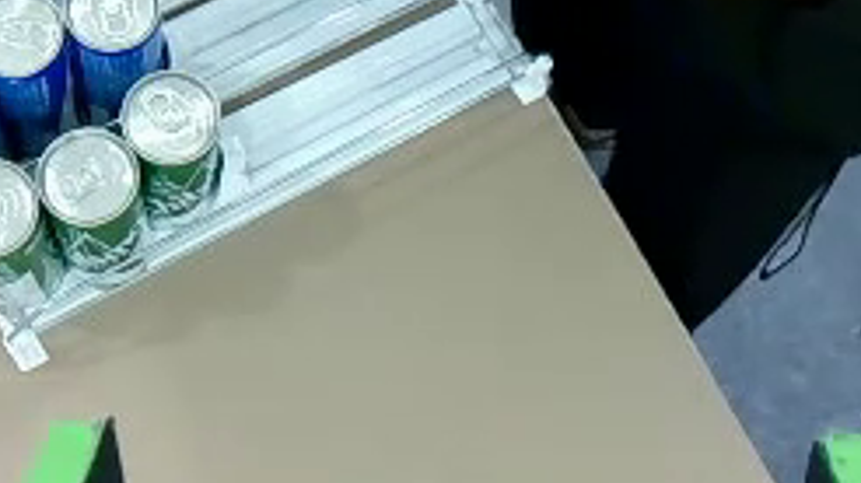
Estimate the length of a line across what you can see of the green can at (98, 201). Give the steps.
Actual span ~ 5.0 cm
Edges: (43, 201), (141, 201)
Span in pixels = 141 - 43 = 98 px
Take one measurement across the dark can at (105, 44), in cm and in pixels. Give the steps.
Actual span ~ 4.7 cm
Edges: (75, 49), (161, 37)
Span in pixels = sqrt((161 - 75)**2 + (49 - 37)**2) = 87 px
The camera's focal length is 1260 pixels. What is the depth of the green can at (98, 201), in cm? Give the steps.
Depth = focal length * actual span / span in pixels = 1260 * 5.0 / 98 = 64.3 cm
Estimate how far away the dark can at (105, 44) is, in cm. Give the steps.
Depth = focal length * actual span / span in pixels = 1260 * 4.7 / 87 = 68.1 cm
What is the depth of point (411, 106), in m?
0.81
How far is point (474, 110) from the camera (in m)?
0.82
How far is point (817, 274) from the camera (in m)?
1.83
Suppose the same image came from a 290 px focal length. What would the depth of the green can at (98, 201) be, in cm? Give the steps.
Depth = focal length * actual span / span in pixels = 290 * 5.0 / 98 = 14.8 cm
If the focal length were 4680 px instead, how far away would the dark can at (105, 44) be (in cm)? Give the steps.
Depth = focal length * actual span / span in pixels = 4680 * 4.7 / 87 = 252.8 cm
